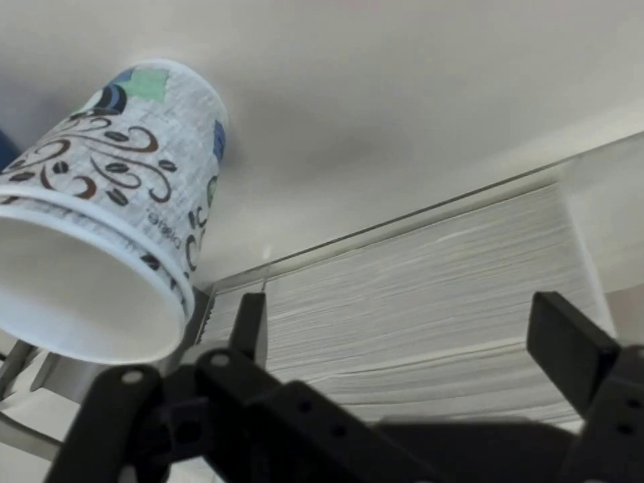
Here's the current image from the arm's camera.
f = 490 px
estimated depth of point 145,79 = 21.0 cm
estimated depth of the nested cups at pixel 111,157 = 16.8 cm
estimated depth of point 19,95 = 26.0 cm
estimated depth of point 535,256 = 23.7 cm
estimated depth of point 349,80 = 23.1 cm
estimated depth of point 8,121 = 27.4 cm
